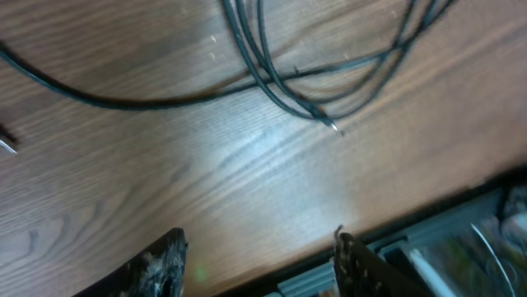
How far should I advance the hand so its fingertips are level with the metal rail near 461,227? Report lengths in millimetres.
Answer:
About 206 millimetres.
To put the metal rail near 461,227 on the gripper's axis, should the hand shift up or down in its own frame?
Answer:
Go down.
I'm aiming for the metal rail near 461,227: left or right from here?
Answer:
Going by the photo, right.
